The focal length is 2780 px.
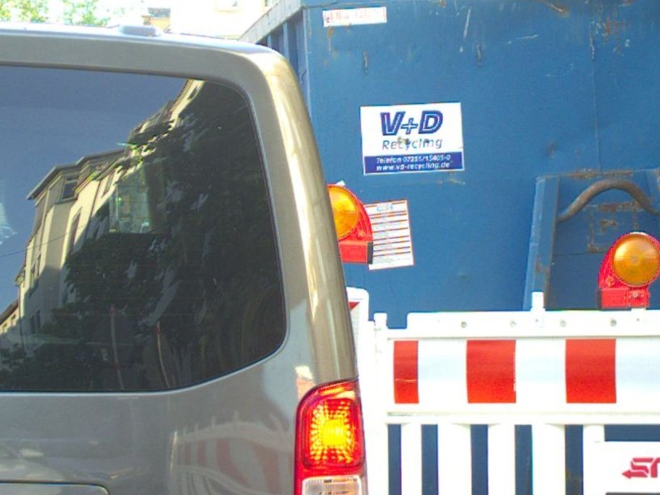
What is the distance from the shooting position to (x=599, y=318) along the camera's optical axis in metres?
12.3

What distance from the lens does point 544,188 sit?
12.2 meters

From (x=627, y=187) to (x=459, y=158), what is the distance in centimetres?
76

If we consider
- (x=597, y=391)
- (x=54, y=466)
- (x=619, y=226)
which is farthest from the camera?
(x=619, y=226)

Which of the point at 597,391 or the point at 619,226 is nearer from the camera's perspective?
the point at 597,391

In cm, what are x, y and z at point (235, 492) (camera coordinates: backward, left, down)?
(-502, 17, 44)

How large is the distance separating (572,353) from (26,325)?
238 inches

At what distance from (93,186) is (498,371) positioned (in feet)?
19.7

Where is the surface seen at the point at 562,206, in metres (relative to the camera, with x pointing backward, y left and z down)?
(-12.22, -1.02, -0.18)

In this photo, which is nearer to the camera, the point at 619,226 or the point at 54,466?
the point at 54,466

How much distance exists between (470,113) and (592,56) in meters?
0.60

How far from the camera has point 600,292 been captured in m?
12.3

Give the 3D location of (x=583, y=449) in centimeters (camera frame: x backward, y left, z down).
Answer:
(-1234, -112, 88)

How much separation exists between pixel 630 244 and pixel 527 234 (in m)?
0.46

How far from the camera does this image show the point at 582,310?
12321 mm

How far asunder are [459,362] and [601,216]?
146cm

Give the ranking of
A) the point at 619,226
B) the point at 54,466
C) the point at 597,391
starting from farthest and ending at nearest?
the point at 619,226
the point at 597,391
the point at 54,466

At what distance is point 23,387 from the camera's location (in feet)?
16.4

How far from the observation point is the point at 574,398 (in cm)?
1082

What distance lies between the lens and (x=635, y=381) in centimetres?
1075

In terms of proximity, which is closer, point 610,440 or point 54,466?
point 54,466

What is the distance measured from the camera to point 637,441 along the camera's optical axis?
12.4 meters

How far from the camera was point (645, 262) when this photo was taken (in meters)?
12.4
